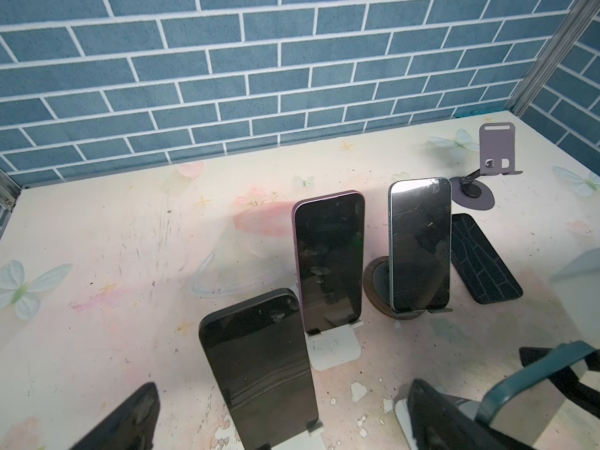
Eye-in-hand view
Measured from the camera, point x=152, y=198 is 0.446 m away.
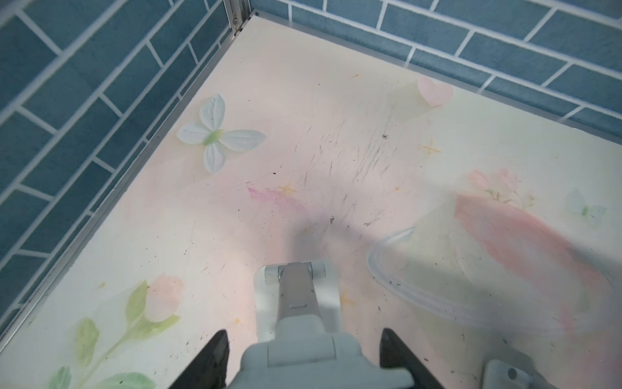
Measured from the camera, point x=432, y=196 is 0.272 m away.
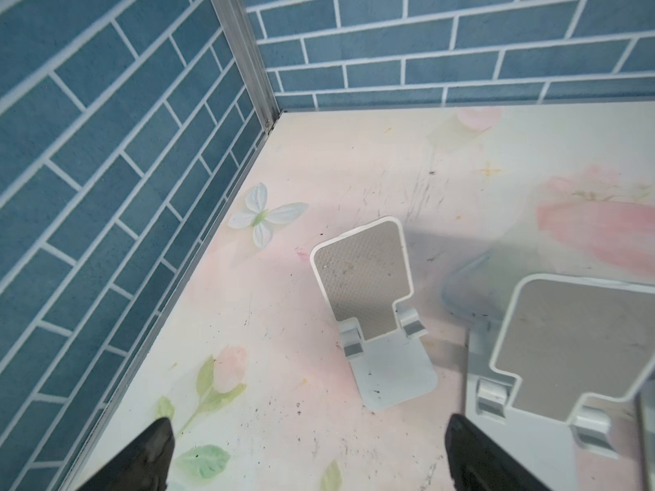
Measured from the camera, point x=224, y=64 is 0.454 m away.
